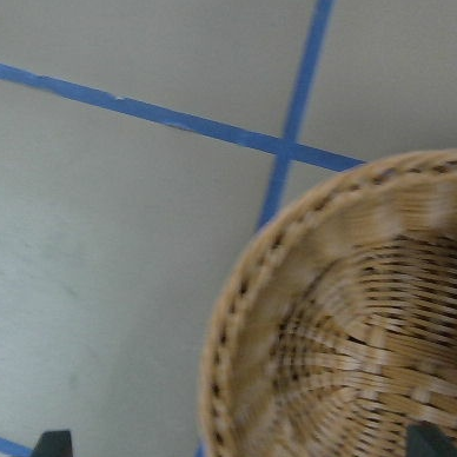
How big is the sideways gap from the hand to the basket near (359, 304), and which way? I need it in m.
Right by 0.082 m.
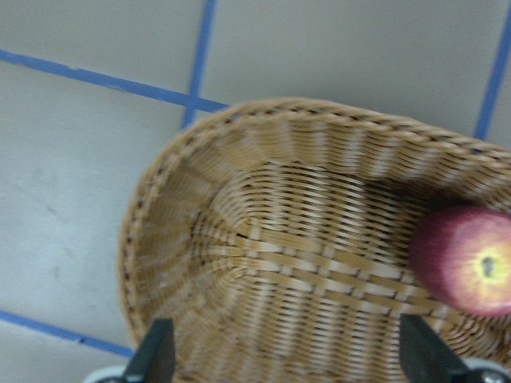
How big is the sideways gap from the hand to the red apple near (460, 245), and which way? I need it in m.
Right by 0.123 m.
